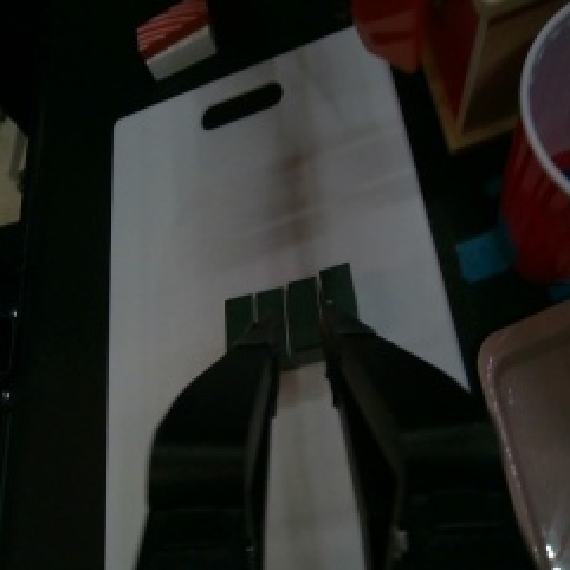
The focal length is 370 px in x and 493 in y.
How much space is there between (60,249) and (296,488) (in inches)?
11.35

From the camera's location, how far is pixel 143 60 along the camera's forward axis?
413mm

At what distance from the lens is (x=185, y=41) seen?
0.375 m

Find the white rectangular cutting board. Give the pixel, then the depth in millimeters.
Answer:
(261, 192), 329 millimeters

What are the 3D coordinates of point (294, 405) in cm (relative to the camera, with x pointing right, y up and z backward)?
(0.7, -6.6, -27.3)

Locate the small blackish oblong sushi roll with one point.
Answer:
(294, 318)

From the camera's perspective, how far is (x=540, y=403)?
0.784 feet

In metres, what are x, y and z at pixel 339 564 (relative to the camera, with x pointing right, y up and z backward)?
(0.035, -0.135, -0.240)

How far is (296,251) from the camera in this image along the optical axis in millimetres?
306

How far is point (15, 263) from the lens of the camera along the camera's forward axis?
37.2 cm

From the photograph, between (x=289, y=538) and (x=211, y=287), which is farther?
(x=211, y=287)

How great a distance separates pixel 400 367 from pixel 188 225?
27.7 centimetres

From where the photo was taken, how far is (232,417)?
7.8cm

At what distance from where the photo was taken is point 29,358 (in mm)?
339

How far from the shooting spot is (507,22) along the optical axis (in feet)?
0.703

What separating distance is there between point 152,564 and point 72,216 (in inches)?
14.78

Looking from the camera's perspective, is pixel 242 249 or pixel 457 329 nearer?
pixel 457 329

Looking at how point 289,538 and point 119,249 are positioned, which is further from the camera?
point 119,249

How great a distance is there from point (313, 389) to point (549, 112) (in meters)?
0.203
